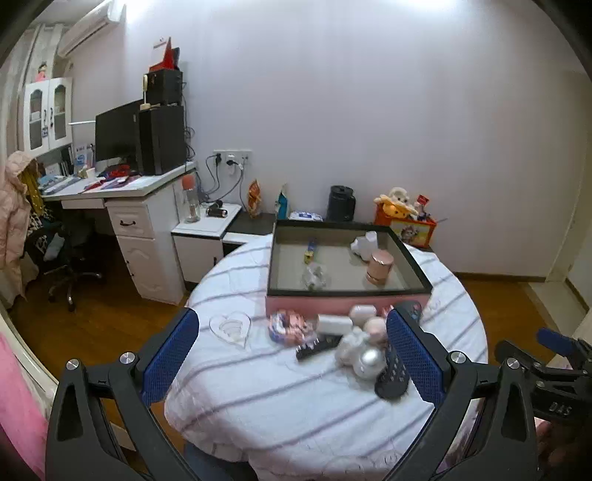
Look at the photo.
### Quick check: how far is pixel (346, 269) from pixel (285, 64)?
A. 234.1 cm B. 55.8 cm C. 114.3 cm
C

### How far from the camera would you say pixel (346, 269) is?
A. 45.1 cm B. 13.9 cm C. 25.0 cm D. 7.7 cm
A

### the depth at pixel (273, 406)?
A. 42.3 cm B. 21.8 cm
B

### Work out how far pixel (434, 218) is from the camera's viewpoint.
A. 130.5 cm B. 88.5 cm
A

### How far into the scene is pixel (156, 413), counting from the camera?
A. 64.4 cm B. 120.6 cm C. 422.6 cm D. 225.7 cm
A

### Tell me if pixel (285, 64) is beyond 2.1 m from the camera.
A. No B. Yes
A

